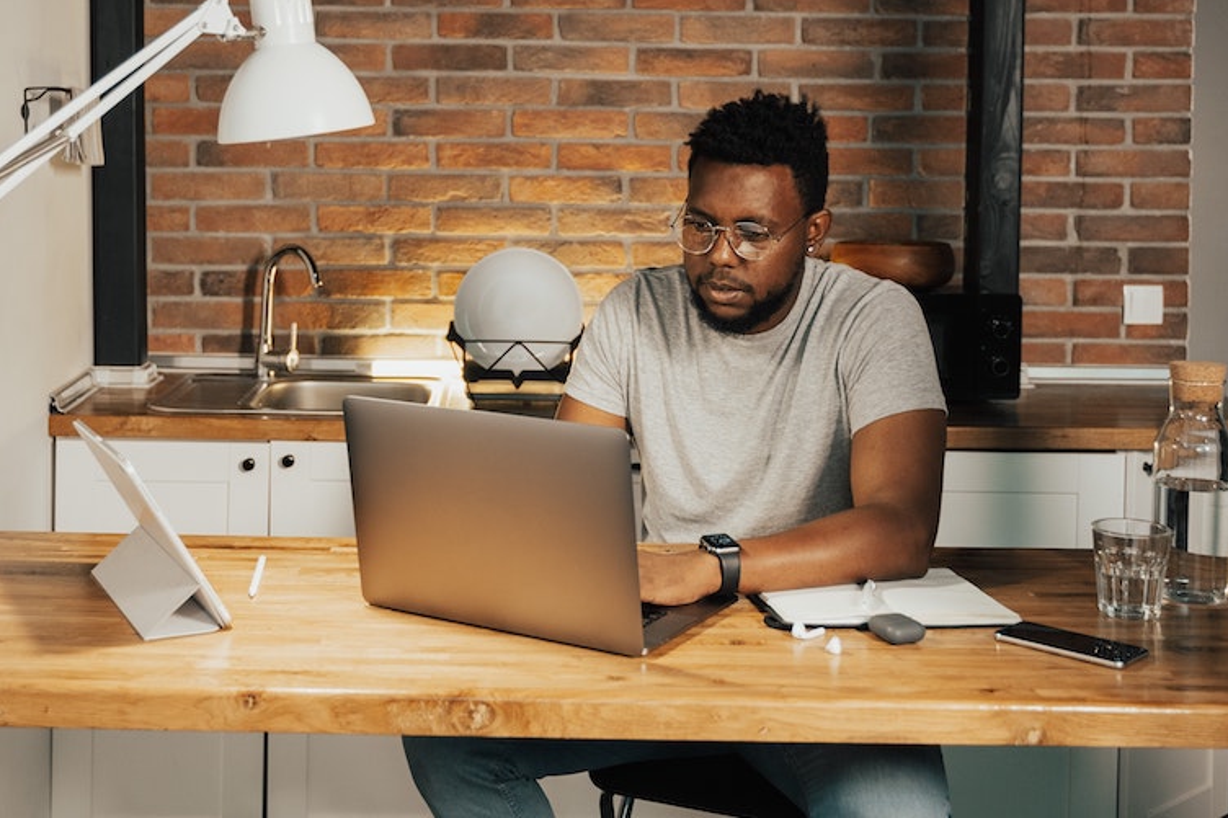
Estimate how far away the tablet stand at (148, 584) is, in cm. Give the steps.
Opposite edges: (134, 528), (215, 632)
Physical size across the line of sight ~ 15.7 cm
Size in the image = sqrt((215 - 134)**2 + (632 - 528)**2) = 132 px
Focal length ~ 1490 px
Depth = focal length * physical size / size in the image = 1490 * 15.7 / 132 = 177.2 cm
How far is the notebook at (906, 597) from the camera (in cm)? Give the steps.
Opposite edges: (759, 604), (1004, 605)
Physical size across the line of sight ~ 30.1 cm
Size in the image = sqrt((1004 - 759)**2 + (605 - 604)**2) = 245 px
Depth = focal length * physical size / size in the image = 1490 * 30.1 / 245 = 183.1 cm
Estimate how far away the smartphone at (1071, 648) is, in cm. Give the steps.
Opposite edges: (998, 628), (1140, 660)
Physical size across the line of sight ~ 16.6 cm
Size in the image = sqrt((1140 - 998)**2 + (660 - 628)**2) = 146 px
Depth = focal length * physical size / size in the image = 1490 * 16.6 / 146 = 169.4 cm
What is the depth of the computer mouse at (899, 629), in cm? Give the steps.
Opposite edges: (869, 618), (922, 639)
Physical size across the line of sight ~ 6.6 cm
Size in the image = sqrt((922 - 869)**2 + (639 - 618)**2) = 57 px
Depth = focal length * physical size / size in the image = 1490 * 6.6 / 57 = 172.5 cm
